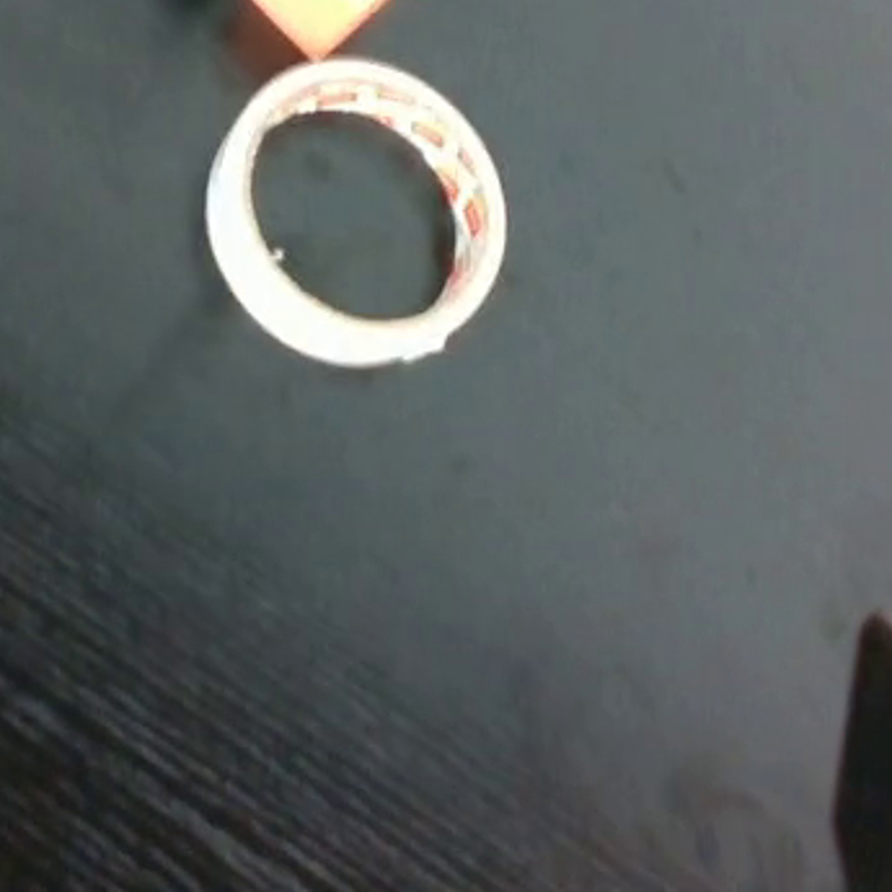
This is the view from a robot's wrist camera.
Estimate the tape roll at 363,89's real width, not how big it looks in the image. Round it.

9 centimetres

